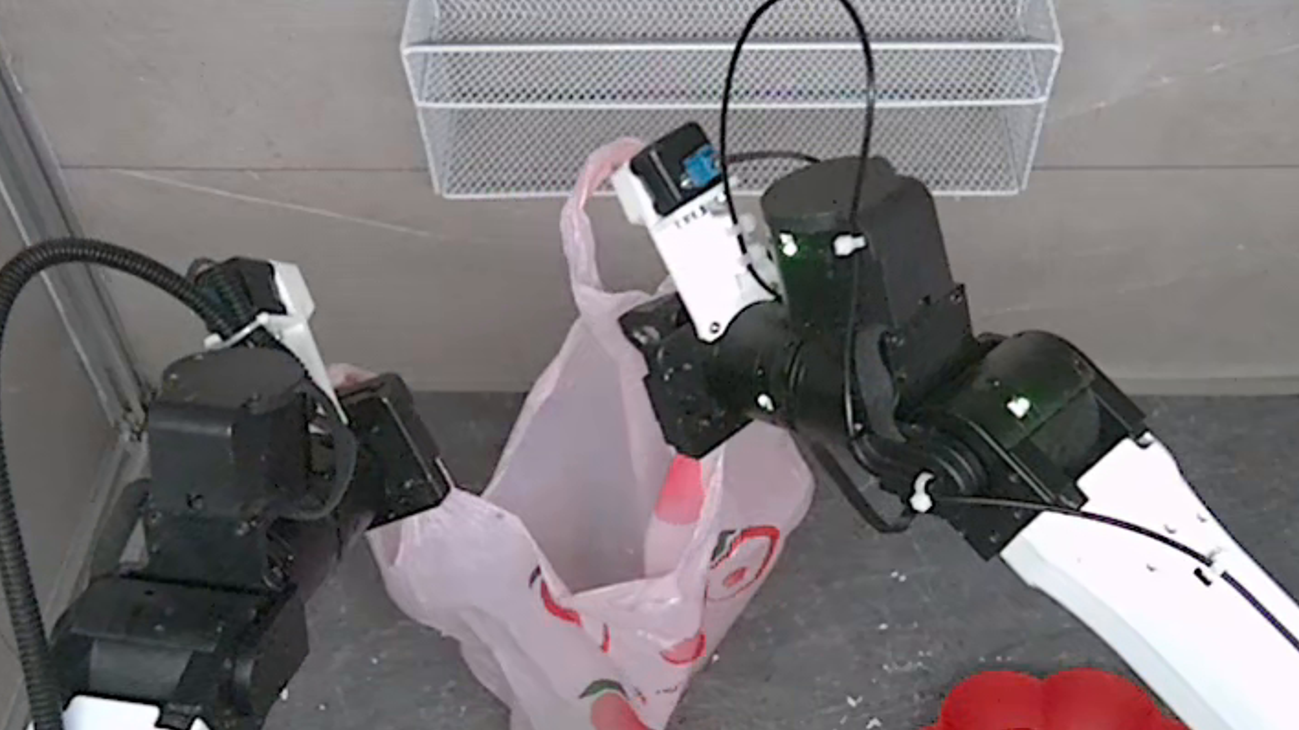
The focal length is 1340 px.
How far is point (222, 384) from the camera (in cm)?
53.8
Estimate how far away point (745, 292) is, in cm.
63.8
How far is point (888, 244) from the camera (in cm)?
51.6
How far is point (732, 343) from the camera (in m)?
0.625
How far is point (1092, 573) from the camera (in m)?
0.511
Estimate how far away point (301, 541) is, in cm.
59.0
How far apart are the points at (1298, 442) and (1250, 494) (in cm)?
8.3
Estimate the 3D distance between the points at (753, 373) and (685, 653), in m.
0.218
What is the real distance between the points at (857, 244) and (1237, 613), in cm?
20.0
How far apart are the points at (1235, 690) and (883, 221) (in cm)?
22.1
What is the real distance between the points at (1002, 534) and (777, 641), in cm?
54.6
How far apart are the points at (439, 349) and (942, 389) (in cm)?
39.7
